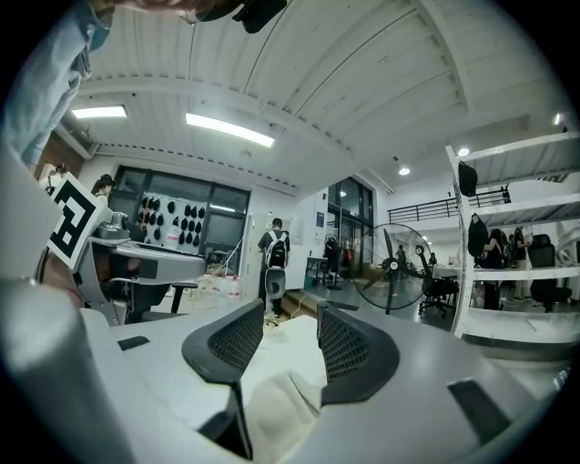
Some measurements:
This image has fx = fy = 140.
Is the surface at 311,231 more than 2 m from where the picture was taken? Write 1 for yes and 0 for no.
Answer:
1
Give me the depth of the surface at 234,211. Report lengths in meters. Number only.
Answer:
3.29
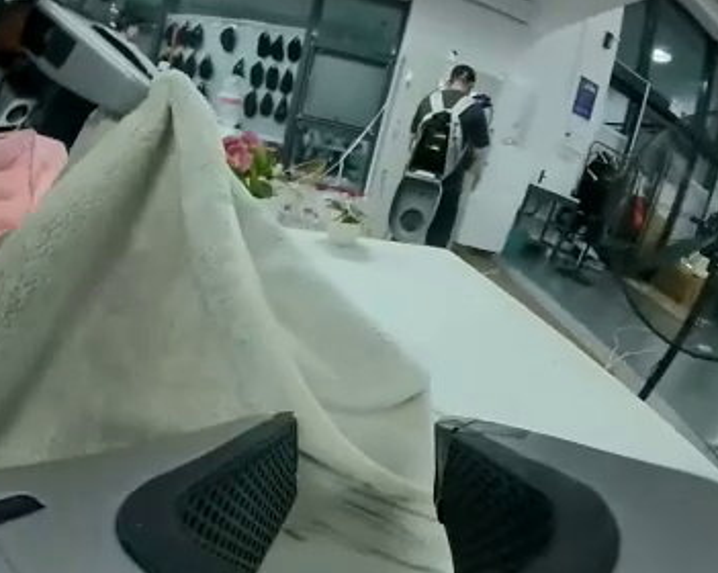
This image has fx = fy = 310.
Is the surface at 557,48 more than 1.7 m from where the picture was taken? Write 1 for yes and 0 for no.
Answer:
1
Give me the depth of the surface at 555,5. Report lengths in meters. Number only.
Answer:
1.92
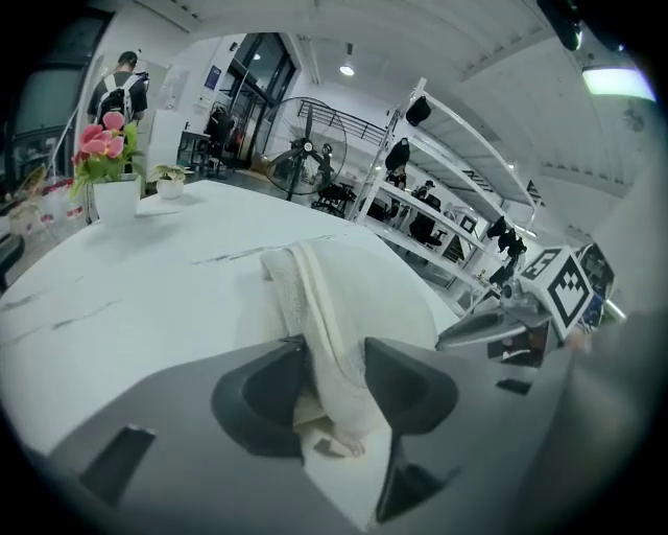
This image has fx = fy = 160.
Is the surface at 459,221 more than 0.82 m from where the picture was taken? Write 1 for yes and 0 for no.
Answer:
1
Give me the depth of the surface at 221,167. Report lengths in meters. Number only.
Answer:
3.07
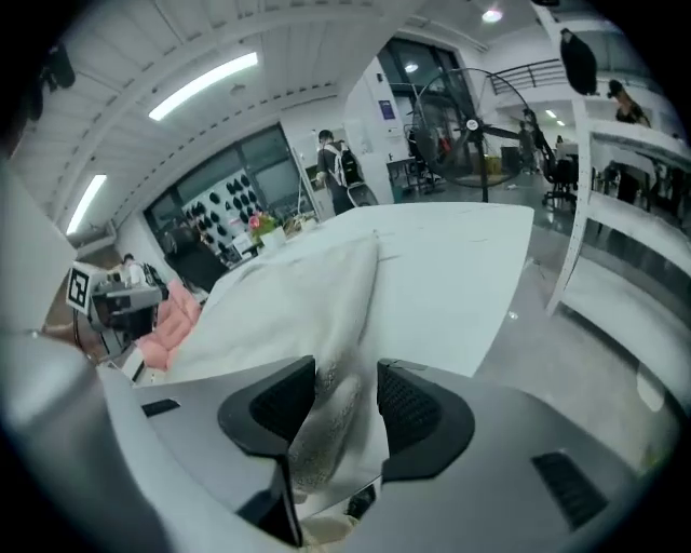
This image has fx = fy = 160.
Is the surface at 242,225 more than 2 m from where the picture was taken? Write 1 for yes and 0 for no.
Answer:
1
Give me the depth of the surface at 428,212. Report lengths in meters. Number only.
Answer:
0.37
